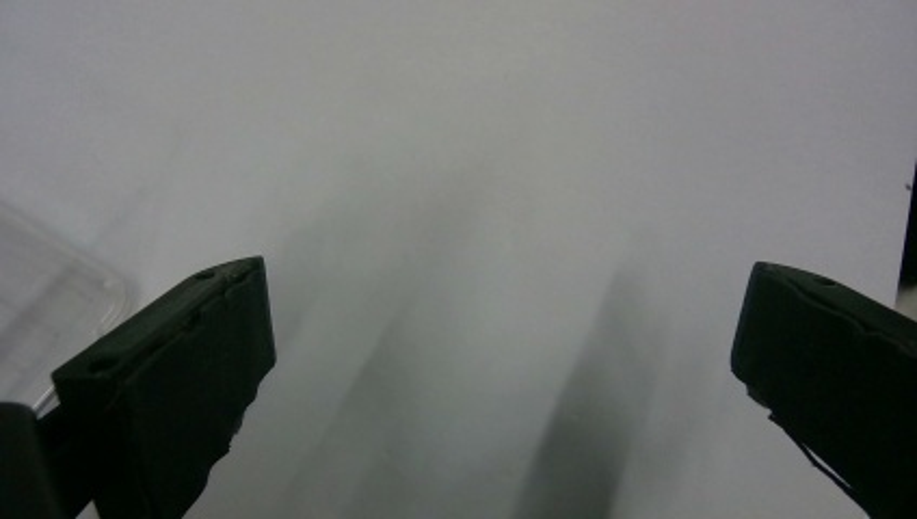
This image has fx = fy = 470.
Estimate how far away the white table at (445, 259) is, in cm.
14.3
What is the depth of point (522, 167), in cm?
15.3
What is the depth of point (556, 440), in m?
0.121
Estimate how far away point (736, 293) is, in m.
0.141
